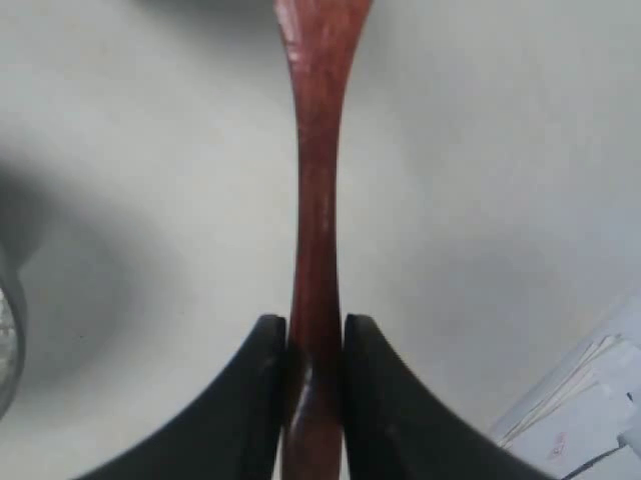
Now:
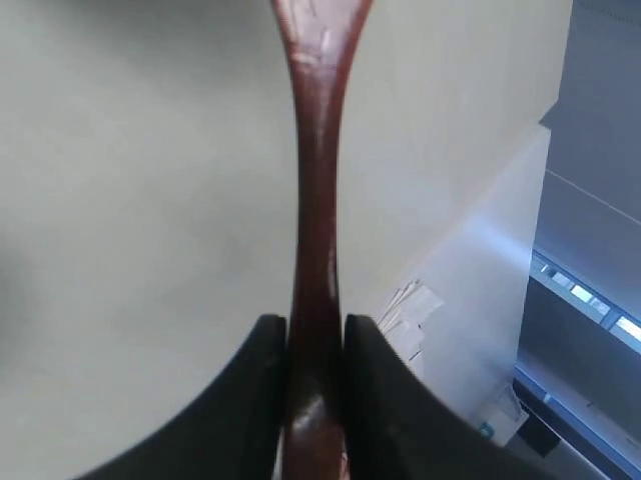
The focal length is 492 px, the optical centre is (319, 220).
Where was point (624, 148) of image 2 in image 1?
out of view
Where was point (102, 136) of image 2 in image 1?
[239, 152]
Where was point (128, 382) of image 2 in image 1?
hidden
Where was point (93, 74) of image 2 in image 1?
[228, 98]
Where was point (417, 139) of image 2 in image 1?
[590, 158]
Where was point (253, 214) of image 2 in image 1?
[390, 234]
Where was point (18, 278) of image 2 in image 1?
[177, 274]
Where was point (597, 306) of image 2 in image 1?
out of view
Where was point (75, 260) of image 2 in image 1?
[222, 263]
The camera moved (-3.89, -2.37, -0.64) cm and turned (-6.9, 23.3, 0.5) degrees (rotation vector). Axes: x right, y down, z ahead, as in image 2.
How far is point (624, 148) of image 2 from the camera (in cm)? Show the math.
In image 1: out of view, so can't triangulate
Depth by eye ≈ 108.2 cm
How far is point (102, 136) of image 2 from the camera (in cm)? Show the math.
In image 1: (239, 152)
Lens distortion: small
With the camera's turn undone = (239, 152) rotated by (6.9, -23.3, -0.5) degrees = (-2, 74)
Parallax in x = -2 - 102 = -104 px
Pixels from centre = -2 - 319 = -321 px
Depth = (focal length * move right - pixels from centre * move ahead) / parallax = (492 * (-3.89) - (-321) * (-0.64)) / (-104) = (-1913.88 - 205.44) / (-104) = -2119.32 / (-104) = 20.4 cm
